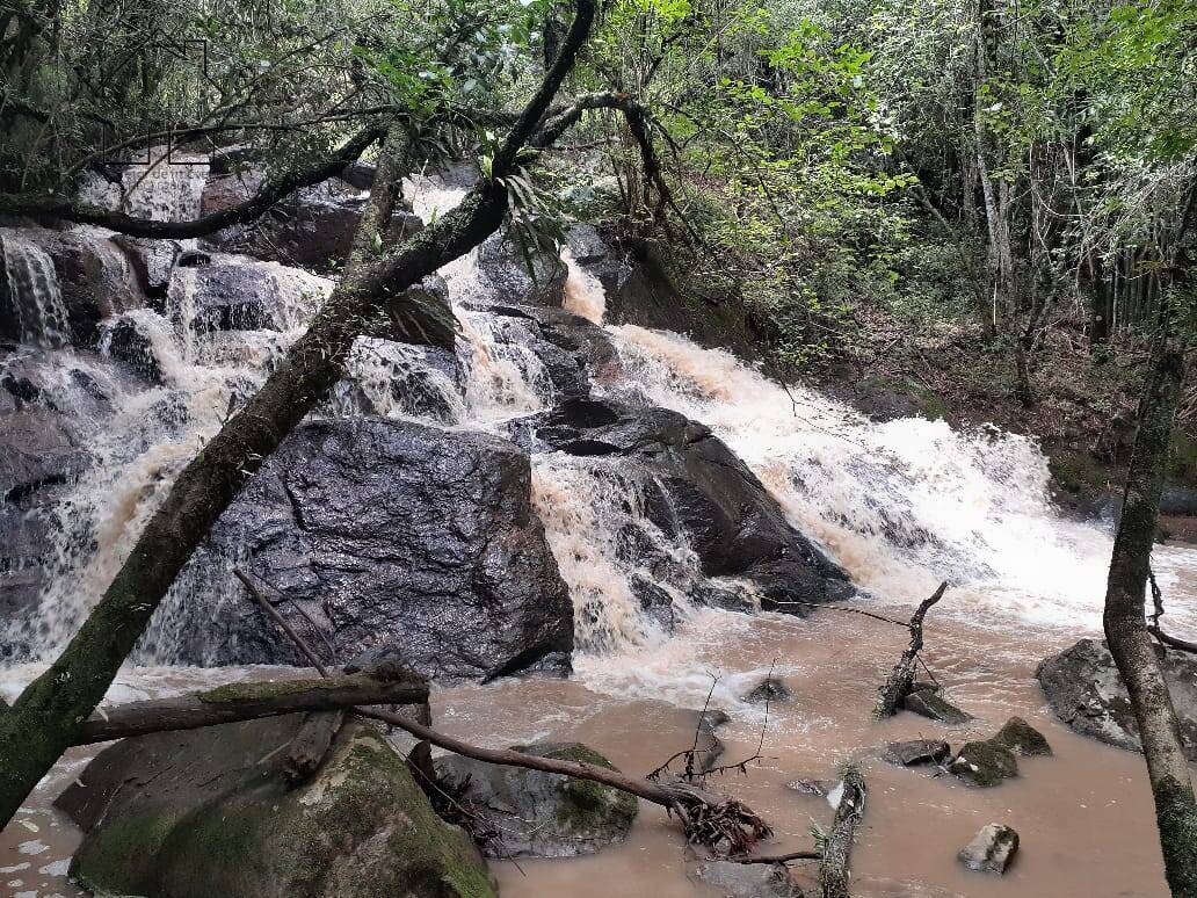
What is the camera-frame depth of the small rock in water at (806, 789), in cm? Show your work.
Edge pixels: (786, 784), (830, 790)
Actual size parallel to the image plane: about 23.0 cm
Size in the image = sqrt((830 - 786)^2 + (790 - 784)^2) = 44 px
Focal length: about 840 px
Distance = focal length * actual size / size in the image = 840 * 23.0 / 44 = 439.1 cm
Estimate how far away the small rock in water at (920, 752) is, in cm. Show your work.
Edge pixels: (881, 755), (950, 750)
Actual size parallel to the image plane: about 37.7 cm
Size in the image = sqrt((950 - 881)^2 + (755 - 750)^2) = 69 px
Distance = focal length * actual size / size in the image = 840 * 37.7 / 69 = 459.0 cm
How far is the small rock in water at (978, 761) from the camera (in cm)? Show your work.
Edge pixels: (946, 765), (1017, 762)
Actual size parallel to the image plane: about 37.3 cm
Size in the image = sqrt((1017 - 946)^2 + (765 - 762)^2) = 71 px
Distance = focal length * actual size / size in the image = 840 * 37.3 / 71 = 441.3 cm
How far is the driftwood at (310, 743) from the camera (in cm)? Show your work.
Edge pixels: (335, 710), (291, 786)
Actual size parallel to the image plane: about 30.7 cm
Size in the image = sqrt((335 - 291)^2 + (786 - 710)^2) = 88 px
Distance = focal length * actual size / size in the image = 840 * 30.7 / 88 = 293.0 cm
